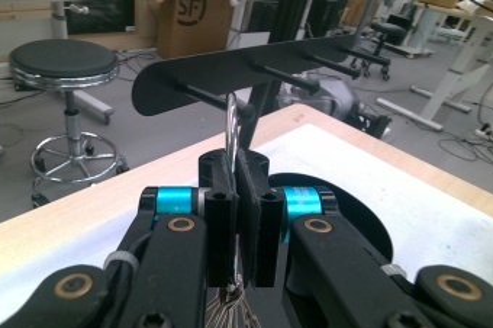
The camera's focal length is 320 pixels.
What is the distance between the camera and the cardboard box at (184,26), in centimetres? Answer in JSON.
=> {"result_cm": 227.4}
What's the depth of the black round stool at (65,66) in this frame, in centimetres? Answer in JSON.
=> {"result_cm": 88.1}
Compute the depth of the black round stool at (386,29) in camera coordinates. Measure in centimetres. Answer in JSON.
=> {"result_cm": 290.0}
